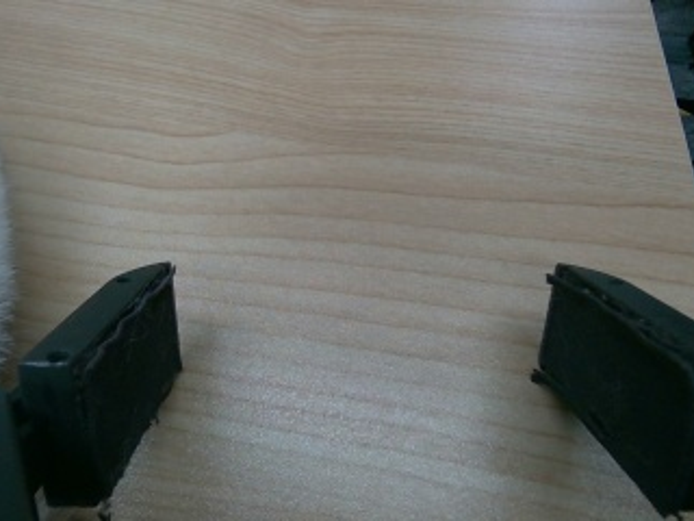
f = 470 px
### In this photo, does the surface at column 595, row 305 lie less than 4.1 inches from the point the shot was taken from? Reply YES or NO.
YES.

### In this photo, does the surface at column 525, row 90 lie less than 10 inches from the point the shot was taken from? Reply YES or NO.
YES.

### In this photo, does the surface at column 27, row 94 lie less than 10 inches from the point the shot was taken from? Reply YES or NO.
YES.

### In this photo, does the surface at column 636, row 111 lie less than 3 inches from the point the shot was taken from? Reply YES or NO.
NO.

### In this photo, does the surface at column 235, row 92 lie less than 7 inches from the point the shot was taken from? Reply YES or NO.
YES.

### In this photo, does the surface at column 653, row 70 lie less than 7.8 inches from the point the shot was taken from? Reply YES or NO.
YES.

